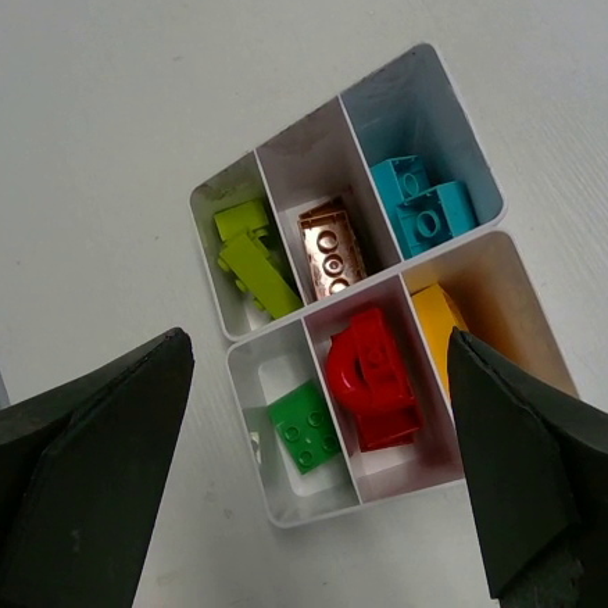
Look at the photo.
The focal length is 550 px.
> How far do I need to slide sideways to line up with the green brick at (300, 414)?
Close to 2 centimeters to the left.
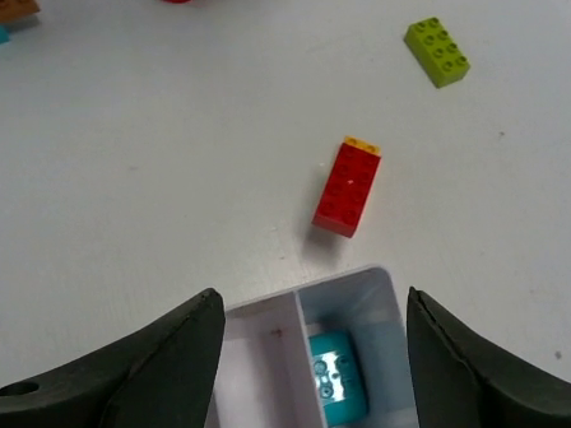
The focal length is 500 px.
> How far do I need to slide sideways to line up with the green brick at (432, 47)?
Close to 10 centimeters to the right.
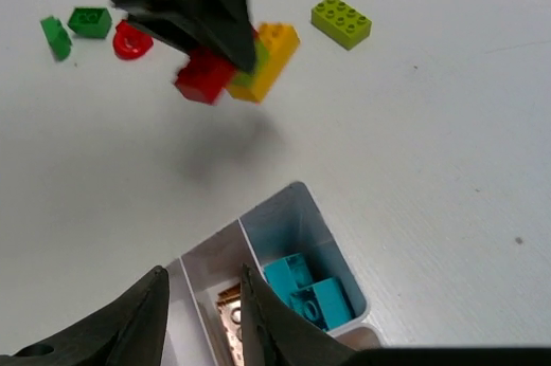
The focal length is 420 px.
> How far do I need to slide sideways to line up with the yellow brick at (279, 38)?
Close to 5 centimeters to the right.
